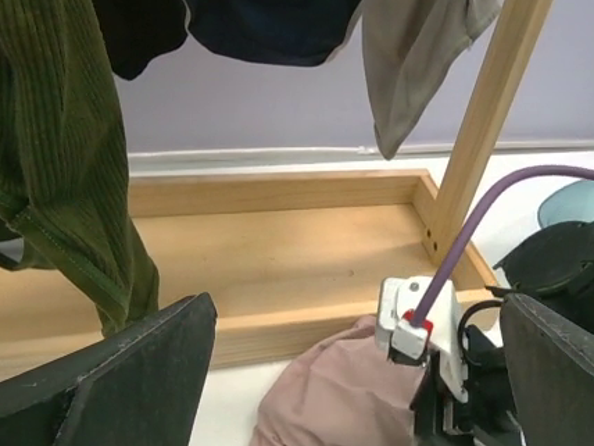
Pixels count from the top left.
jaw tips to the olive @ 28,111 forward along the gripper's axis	3.4 cm
